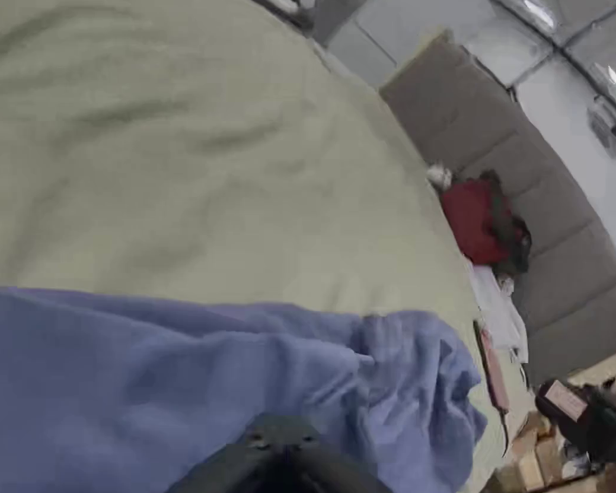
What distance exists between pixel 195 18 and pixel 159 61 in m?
0.194

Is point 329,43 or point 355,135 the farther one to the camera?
point 329,43

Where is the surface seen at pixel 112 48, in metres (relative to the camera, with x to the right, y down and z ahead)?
(-0.156, -0.168, 0.219)

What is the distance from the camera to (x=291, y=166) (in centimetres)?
31.9

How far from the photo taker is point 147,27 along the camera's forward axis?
27.9 centimetres

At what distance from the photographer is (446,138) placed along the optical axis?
0.969 meters

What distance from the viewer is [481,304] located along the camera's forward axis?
60.8cm

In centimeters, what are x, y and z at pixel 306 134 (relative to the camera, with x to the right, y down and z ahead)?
(0.0, -13.5, 39.5)

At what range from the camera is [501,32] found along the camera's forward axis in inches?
230.03

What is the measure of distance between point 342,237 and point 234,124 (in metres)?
0.142

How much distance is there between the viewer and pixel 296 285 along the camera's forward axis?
22.5 cm

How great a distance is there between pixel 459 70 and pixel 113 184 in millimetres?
1143

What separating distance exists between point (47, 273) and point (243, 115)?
0.242 m

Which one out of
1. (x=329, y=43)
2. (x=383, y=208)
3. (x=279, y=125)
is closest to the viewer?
(x=279, y=125)

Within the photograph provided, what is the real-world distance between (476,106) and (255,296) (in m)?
1.015

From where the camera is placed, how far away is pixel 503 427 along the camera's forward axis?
1.443 ft

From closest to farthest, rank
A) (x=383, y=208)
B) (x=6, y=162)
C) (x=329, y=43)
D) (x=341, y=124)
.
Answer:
(x=6, y=162) < (x=383, y=208) < (x=341, y=124) < (x=329, y=43)

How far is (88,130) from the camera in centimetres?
16.2

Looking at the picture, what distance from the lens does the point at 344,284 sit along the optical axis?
272 mm

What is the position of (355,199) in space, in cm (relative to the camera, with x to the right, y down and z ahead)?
(5.5, -5.5, 39.0)

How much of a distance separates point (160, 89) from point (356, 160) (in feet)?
1.004

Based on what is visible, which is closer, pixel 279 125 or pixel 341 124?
pixel 279 125

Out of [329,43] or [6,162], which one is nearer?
[6,162]
